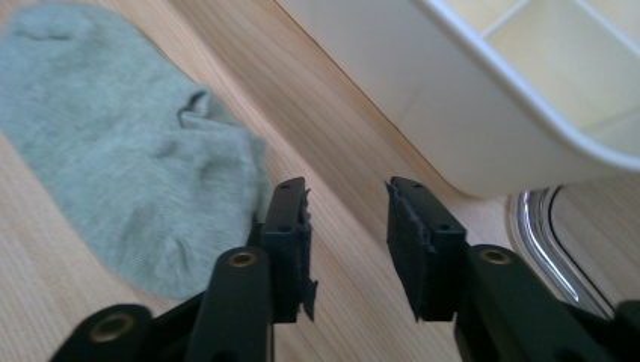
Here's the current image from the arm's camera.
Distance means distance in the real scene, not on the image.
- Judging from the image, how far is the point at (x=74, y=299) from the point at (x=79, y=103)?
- 8.7 cm
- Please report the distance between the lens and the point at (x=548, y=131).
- 8.5 cm
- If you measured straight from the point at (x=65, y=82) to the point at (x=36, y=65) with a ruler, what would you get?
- 1.1 cm
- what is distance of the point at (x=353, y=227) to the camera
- 14.7 cm
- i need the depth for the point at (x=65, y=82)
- 14.6 cm
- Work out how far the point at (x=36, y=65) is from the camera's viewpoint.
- 14.1 cm
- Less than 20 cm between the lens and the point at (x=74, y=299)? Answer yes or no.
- Yes
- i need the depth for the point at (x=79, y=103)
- 15.0 cm
